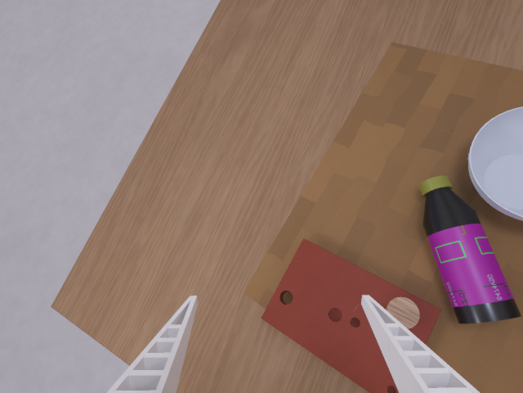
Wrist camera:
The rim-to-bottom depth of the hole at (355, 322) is 9 millimeters.
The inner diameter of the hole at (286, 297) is 16 millimeters.
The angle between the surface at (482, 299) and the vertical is 76°.
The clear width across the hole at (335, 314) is 15 millimeters.
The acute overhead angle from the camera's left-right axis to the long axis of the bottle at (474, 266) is 81°.
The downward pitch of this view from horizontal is 64°.
